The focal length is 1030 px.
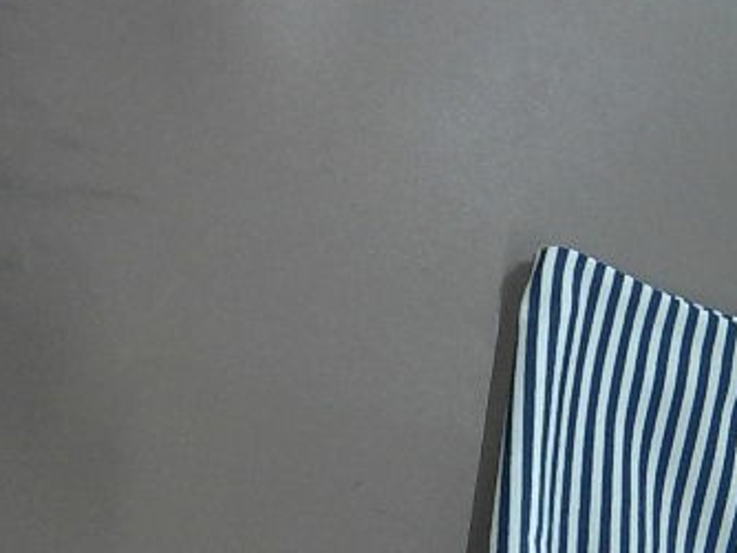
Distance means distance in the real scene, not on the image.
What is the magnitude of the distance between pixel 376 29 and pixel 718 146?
0.13m

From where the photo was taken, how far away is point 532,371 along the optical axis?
0.30 meters

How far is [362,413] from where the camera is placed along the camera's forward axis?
0.28 metres

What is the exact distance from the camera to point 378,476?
27.4 cm

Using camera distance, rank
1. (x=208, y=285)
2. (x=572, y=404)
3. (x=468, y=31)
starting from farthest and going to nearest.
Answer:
(x=468, y=31) > (x=572, y=404) > (x=208, y=285)

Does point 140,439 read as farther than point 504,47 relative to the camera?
No

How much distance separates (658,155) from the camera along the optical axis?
349mm

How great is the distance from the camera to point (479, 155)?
321mm

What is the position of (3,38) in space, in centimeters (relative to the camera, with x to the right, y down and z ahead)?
(-9.7, -6.3, 27.1)

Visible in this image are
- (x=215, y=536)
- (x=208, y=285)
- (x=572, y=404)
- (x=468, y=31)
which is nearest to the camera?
(x=215, y=536)

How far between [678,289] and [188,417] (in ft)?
0.55

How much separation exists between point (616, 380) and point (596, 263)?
36 millimetres

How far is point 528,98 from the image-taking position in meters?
0.34

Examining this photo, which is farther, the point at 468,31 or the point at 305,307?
the point at 468,31

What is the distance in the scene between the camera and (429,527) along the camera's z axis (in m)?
0.28

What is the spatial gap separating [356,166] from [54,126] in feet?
0.28

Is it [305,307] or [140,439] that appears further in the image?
[305,307]

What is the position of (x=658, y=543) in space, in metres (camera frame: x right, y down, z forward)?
(0.085, 0.078, 0.302)

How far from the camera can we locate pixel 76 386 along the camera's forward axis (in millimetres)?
250

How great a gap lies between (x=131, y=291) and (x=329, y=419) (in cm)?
6.3

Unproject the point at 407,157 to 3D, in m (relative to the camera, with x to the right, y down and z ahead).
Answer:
(0.011, -0.035, 0.310)

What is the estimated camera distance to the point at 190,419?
0.850 feet

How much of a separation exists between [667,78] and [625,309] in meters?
0.09
